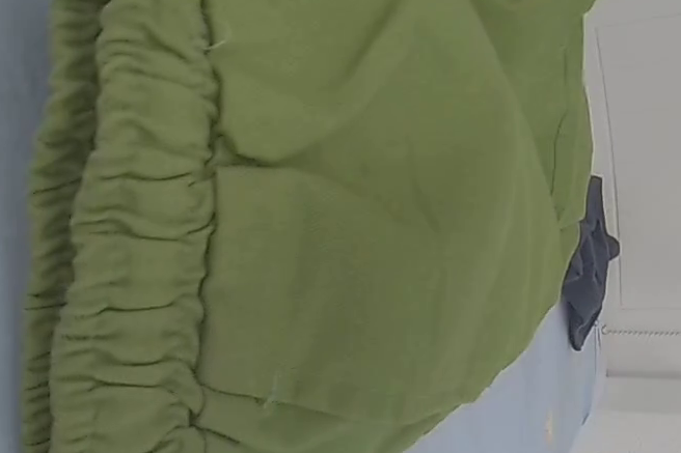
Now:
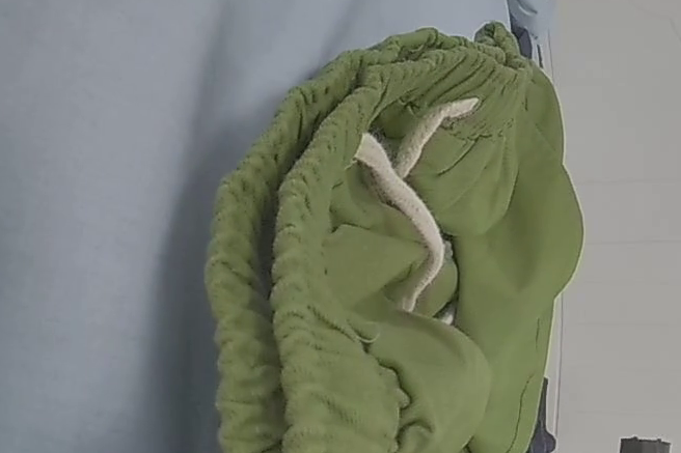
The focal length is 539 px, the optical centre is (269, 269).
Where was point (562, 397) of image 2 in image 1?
[616, 195]
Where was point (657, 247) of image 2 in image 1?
out of view
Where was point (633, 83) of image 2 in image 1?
out of view
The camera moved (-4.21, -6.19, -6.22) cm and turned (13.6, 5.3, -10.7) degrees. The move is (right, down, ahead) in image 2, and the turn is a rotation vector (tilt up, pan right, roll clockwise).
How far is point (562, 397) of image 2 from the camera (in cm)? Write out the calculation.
Same point in image 1: (616, 195)
Lens distortion: too large to triangulate
Depth ≈ 92.7 cm
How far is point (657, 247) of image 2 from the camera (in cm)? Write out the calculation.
Same point in image 1: out of view, so can't triangulate
Depth ≈ 89.4 cm
